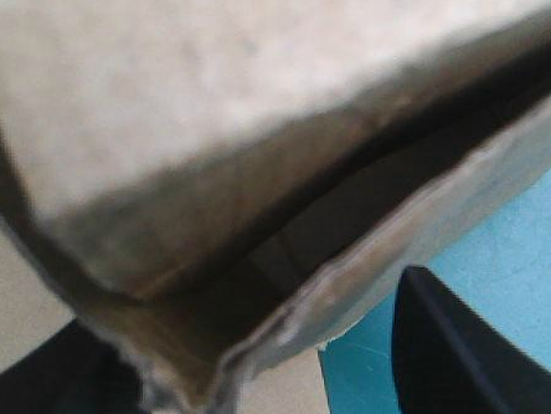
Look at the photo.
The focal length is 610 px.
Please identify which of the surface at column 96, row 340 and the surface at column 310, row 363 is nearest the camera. surface at column 96, row 340
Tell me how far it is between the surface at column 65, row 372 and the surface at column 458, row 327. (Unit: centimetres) 5.7
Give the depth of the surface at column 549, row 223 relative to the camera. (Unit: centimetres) 23.3
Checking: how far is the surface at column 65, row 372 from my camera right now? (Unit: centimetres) 8.2
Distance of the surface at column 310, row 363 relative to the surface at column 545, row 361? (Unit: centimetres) 8.4
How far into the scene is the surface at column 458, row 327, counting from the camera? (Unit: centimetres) 9.7
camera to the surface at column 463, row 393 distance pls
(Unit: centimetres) 8.7
